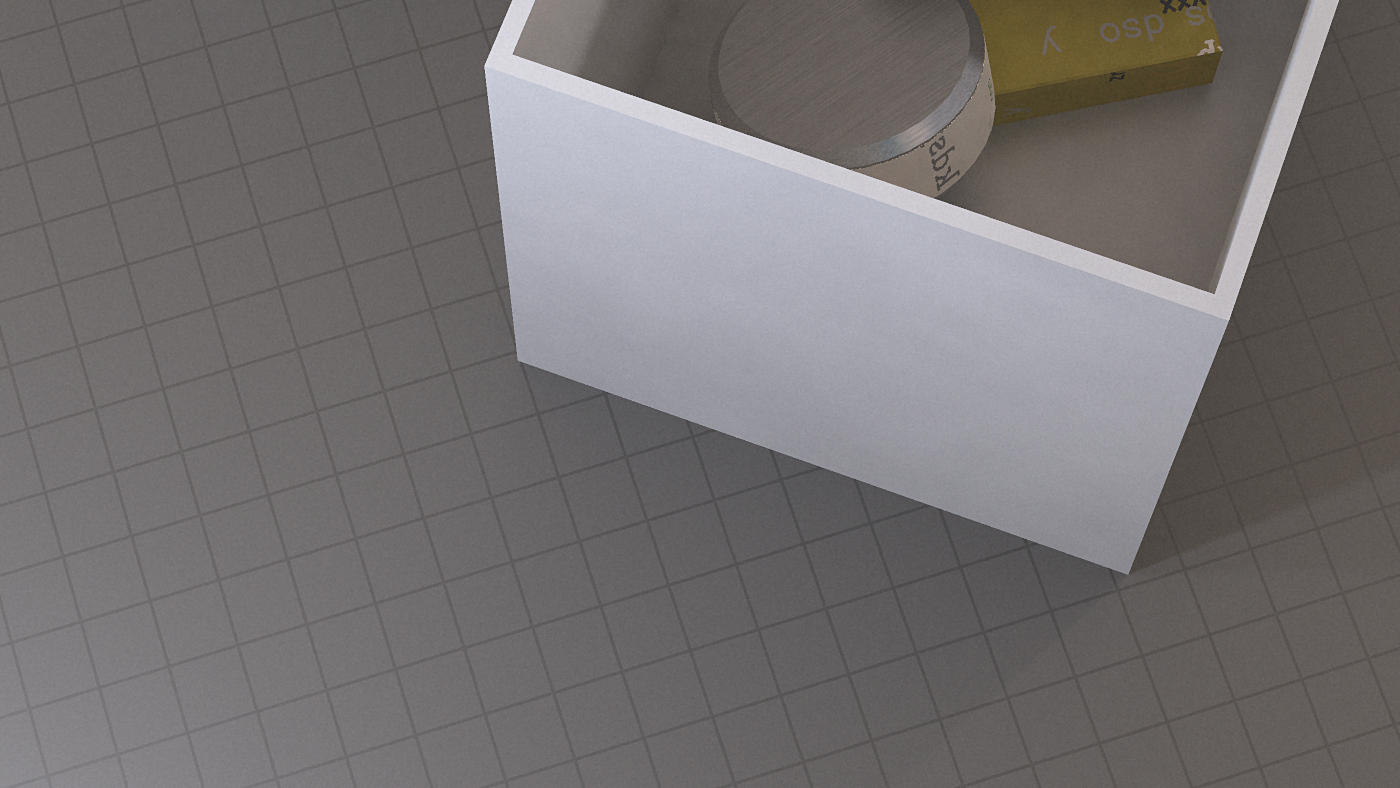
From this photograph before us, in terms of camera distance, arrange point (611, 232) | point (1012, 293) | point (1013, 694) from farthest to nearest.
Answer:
1. point (1013, 694)
2. point (611, 232)
3. point (1012, 293)

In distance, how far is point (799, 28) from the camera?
1141mm

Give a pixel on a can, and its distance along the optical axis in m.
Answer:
(860, 85), 1.123 m

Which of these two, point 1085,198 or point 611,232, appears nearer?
point 611,232

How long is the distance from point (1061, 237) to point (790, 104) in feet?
0.36

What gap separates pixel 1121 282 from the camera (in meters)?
0.94

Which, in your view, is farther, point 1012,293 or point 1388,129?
point 1388,129

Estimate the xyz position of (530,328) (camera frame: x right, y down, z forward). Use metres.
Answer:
(-0.051, -0.020, 1.135)

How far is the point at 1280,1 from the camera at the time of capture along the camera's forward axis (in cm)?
120.7

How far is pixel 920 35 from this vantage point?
113.1 cm

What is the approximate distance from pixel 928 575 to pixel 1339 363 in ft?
0.48

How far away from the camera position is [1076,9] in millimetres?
1177

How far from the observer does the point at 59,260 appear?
3.863 feet

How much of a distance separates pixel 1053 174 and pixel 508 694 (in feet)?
0.79

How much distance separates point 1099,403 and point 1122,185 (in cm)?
17.9

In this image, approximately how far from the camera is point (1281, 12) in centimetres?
120.6

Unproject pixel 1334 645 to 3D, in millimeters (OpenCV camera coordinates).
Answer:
(193, 76, 1138)

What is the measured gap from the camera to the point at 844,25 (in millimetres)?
1139
